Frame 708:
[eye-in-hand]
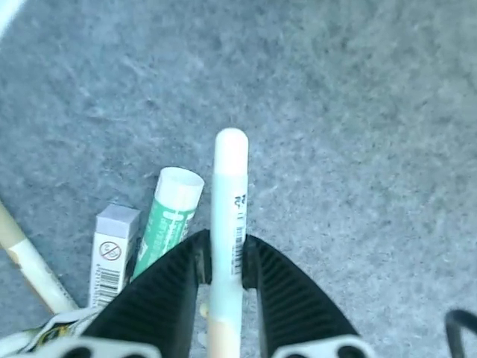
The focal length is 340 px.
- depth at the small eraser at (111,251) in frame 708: 15.7 cm
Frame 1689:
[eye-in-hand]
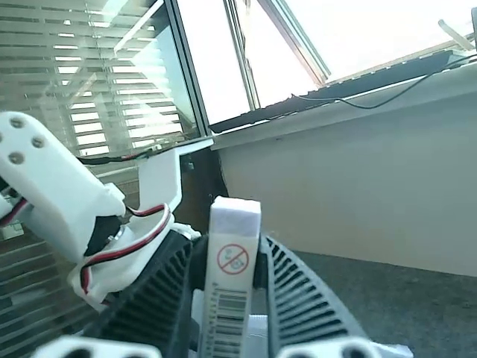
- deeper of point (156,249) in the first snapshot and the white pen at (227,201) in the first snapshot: Point (156,249) in the first snapshot
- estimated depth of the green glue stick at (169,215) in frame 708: 14.8 cm
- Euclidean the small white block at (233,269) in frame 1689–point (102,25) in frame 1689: 74.2 cm
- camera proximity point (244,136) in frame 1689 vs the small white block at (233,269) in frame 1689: The small white block at (233,269) in frame 1689
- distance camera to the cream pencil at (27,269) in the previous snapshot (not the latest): 16.7 cm
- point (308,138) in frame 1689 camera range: 57.2 cm
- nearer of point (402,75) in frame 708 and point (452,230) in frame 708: Point (402,75) in frame 708
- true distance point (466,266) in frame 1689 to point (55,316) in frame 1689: 66.7 cm
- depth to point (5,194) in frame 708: 16.4 cm
